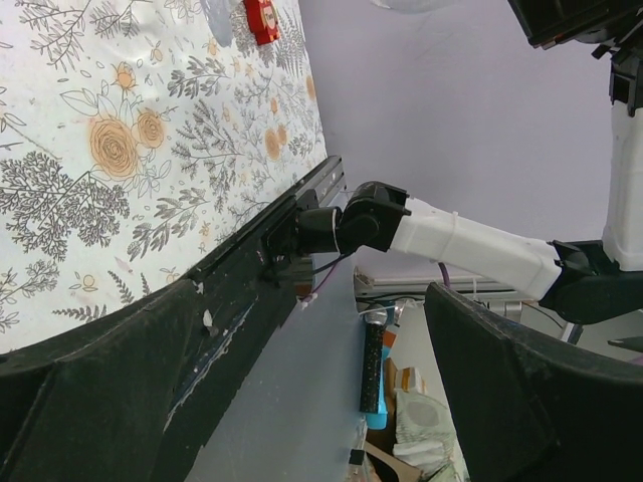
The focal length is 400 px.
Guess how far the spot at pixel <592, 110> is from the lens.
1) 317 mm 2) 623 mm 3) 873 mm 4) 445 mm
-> 2
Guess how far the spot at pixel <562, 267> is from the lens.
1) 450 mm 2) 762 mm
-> 1
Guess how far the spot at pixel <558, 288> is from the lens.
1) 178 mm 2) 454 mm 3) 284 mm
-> 2
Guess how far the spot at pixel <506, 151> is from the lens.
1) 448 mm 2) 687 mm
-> 2
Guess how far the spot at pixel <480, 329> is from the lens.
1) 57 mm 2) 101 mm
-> 2
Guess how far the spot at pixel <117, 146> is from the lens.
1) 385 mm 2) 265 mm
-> 2
